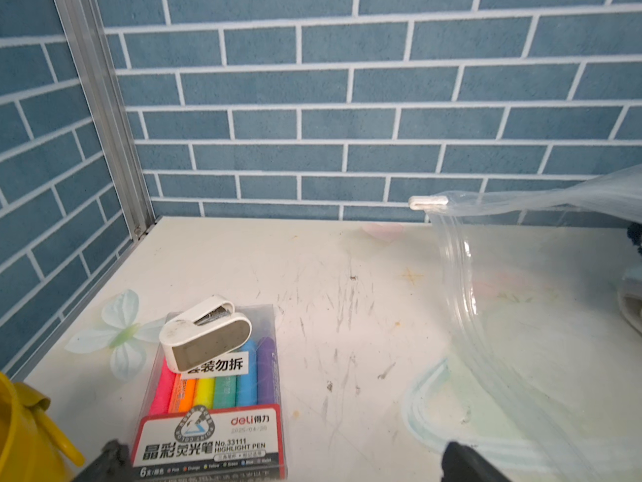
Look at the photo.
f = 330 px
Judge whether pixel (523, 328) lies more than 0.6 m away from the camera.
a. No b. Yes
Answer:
a
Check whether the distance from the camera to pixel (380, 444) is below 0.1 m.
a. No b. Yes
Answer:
a
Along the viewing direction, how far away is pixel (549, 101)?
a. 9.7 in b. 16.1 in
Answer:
b
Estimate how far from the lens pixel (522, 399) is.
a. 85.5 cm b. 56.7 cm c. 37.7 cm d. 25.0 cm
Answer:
d
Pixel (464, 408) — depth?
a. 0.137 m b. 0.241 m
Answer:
b
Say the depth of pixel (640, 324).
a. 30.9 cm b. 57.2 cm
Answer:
a
